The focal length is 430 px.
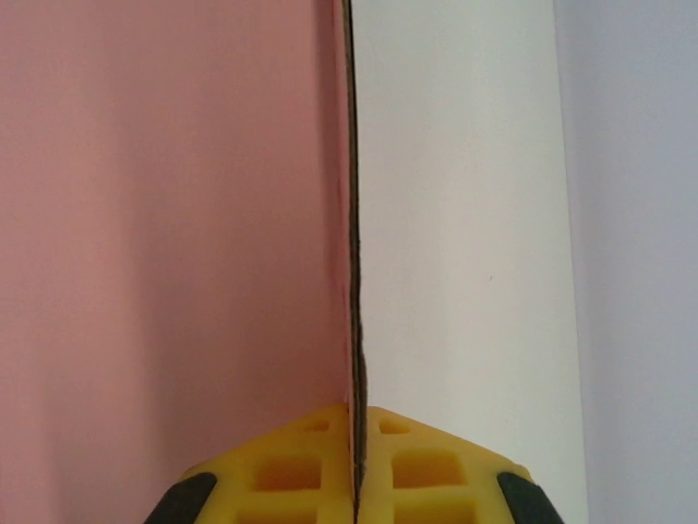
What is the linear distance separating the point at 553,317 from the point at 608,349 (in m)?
0.125

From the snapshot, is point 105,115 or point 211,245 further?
point 211,245

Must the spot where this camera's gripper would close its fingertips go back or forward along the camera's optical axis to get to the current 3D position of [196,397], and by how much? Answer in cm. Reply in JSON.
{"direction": "forward", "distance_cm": 5.4}

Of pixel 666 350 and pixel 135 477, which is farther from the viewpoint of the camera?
pixel 666 350

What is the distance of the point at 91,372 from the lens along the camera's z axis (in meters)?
0.127

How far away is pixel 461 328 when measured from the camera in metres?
0.275

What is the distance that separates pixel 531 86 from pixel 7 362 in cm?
39.6

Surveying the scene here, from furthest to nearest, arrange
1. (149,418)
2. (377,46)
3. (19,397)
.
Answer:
(377,46) > (149,418) > (19,397)

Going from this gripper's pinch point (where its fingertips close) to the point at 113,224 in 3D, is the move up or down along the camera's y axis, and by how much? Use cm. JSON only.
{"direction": "up", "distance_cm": 4.7}

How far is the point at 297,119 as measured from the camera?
0.185 meters

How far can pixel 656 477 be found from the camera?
0.435 m

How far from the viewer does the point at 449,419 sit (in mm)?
262

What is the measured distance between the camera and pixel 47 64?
12.4cm

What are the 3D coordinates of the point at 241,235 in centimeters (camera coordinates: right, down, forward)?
(-4.2, -1.0, 16.4)

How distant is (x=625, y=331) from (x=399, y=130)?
361 mm

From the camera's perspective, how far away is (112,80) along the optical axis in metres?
0.135

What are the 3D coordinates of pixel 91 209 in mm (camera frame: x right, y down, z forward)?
(-79, -16, 129)

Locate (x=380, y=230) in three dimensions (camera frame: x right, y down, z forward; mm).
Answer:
(15, -16, 223)

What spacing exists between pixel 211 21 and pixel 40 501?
16.5 cm

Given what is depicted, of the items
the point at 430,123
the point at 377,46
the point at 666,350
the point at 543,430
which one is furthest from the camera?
the point at 666,350

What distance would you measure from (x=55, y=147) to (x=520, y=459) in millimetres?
352

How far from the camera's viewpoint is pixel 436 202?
26.0 centimetres

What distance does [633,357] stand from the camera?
438mm

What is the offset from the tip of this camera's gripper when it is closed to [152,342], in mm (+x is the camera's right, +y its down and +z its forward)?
(-66, -9, 46)

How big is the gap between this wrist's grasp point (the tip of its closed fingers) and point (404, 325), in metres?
0.143

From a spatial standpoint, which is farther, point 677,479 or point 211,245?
point 677,479

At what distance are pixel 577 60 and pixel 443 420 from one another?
39.5cm
